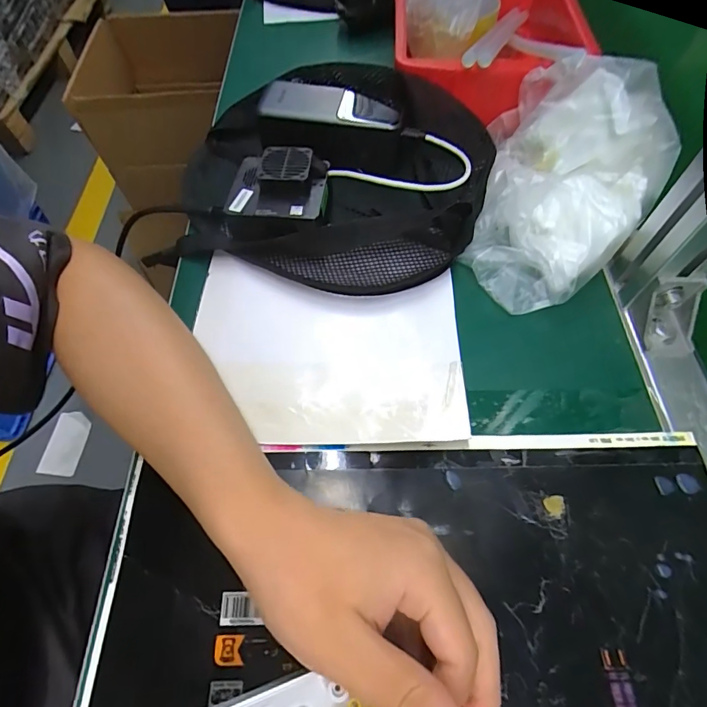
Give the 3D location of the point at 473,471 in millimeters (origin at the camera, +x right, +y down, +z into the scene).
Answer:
(73, 72, 267)

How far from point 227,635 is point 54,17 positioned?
2.252 meters

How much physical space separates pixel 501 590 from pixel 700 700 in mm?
103

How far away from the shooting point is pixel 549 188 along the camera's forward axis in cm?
32.4

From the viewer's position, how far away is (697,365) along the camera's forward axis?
0.310 meters

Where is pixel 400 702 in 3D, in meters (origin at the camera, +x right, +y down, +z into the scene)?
(0.017, 0.127, 0.160)

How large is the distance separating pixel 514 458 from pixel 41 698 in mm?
353

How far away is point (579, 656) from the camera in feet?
0.750

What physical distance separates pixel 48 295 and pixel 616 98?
1.316ft

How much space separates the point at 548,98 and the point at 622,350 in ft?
0.677

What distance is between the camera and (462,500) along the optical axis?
0.262 metres

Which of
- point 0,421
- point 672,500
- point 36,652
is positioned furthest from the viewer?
point 0,421

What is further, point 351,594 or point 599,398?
point 599,398

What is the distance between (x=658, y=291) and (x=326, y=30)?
48.7cm

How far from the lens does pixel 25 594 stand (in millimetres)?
306

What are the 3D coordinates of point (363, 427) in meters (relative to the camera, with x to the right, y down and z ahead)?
(0.006, 0.048, 0.283)

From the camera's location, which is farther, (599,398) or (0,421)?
(0,421)

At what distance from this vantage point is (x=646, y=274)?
1.012ft

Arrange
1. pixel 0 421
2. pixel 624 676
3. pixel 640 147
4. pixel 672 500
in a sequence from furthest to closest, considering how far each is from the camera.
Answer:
1. pixel 0 421
2. pixel 640 147
3. pixel 672 500
4. pixel 624 676

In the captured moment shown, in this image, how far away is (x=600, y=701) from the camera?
0.219 metres

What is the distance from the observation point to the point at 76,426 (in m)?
1.085

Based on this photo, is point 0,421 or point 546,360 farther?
point 0,421

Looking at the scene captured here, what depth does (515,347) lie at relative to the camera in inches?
12.50
